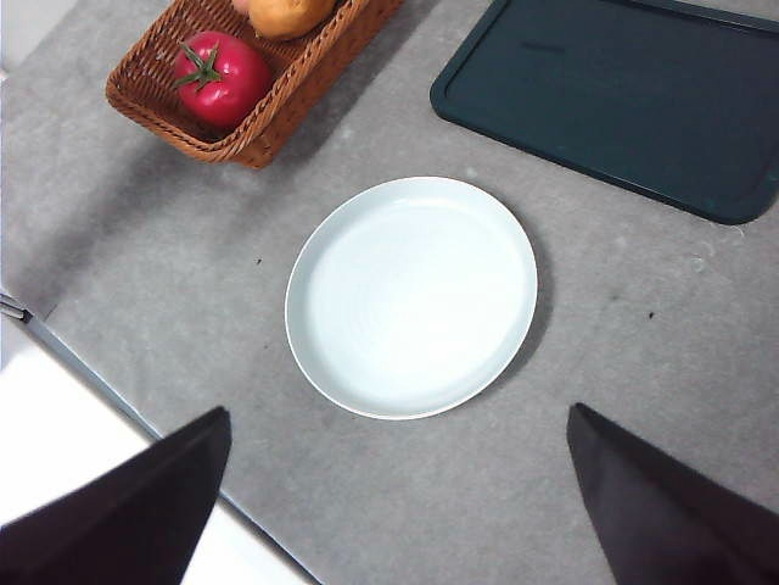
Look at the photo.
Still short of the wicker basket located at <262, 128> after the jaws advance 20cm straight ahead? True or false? true
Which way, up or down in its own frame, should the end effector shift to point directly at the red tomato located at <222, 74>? up
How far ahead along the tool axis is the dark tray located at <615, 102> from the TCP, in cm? 33.4
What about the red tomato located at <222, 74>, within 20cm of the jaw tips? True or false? false
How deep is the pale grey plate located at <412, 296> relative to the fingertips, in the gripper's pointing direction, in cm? 27.1
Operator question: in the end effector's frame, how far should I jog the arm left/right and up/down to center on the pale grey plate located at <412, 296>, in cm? right: 0.9 / down: 7.8
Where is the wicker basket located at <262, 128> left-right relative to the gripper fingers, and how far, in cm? left: 11.0
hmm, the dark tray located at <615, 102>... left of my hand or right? right
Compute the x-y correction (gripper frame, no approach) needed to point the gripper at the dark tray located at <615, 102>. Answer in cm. right: 16.2 / up: 5.4
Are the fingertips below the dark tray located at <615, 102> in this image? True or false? true
